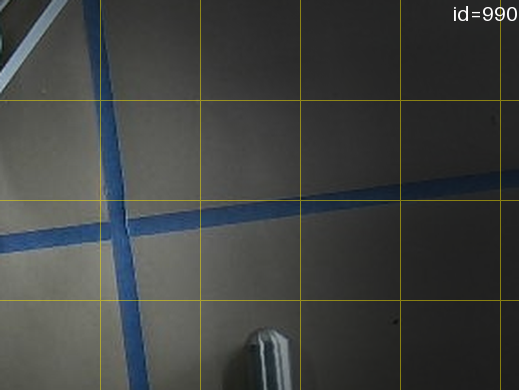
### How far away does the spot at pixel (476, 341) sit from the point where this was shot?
44.1 cm.

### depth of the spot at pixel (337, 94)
46.2 cm.

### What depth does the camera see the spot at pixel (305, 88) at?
46.1 cm.

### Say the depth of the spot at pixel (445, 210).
45.4 cm.

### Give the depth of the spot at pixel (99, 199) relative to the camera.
43.9 cm.

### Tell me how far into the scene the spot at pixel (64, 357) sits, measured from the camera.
42.1 cm.

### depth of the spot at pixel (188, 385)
42.3 cm.

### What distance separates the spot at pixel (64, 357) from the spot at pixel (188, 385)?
6.5 cm.

